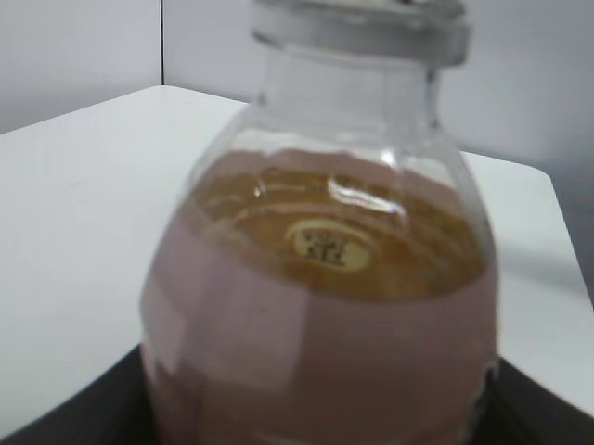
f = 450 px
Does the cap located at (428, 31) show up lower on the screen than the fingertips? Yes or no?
no
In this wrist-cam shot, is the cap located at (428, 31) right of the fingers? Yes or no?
yes
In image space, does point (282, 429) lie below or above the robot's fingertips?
below
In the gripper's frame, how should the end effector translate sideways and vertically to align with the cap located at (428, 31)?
right by 13.1 centimetres and up by 7.9 centimetres
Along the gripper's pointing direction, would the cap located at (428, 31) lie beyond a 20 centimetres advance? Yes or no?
yes
